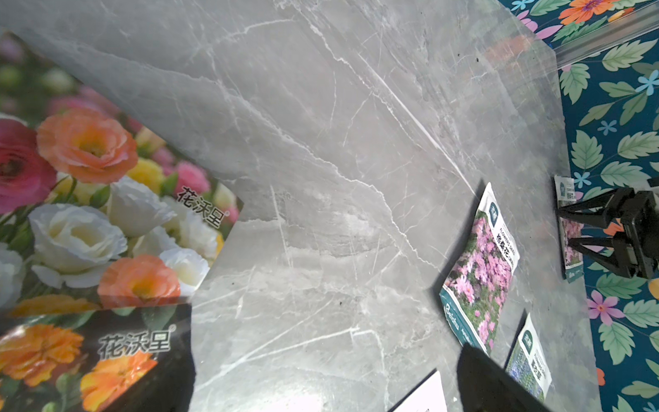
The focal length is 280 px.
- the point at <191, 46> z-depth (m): 0.162
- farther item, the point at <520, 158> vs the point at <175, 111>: point at <520, 158>
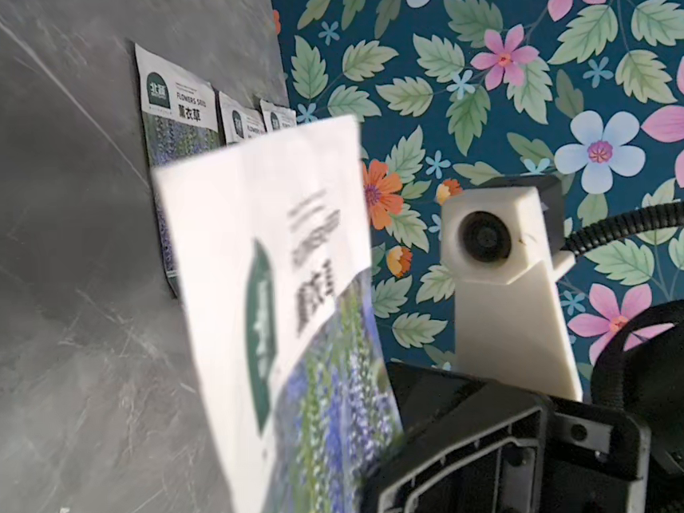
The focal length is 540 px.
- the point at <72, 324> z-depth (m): 0.271
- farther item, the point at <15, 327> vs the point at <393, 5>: point at <393, 5>
